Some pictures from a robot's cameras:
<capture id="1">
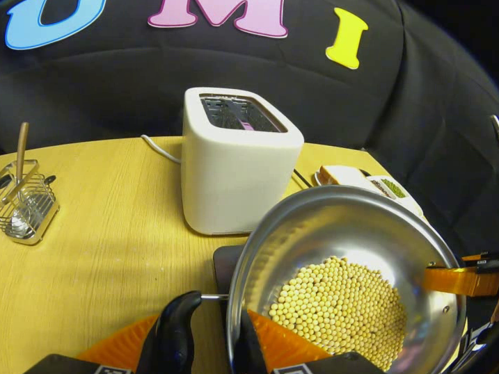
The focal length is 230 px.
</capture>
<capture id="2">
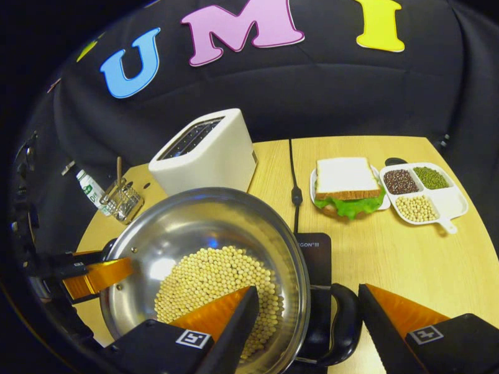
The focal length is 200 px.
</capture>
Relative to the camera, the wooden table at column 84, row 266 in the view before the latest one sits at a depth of 20.7cm.
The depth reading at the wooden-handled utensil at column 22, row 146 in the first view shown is 19.7cm.
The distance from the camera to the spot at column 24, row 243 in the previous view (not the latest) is 18.9cm.
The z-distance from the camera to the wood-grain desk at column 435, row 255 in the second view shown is 17.7cm.
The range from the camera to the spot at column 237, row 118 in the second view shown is 39.5cm.
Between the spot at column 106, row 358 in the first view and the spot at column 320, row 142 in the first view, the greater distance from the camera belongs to the spot at column 320, row 142 in the first view.
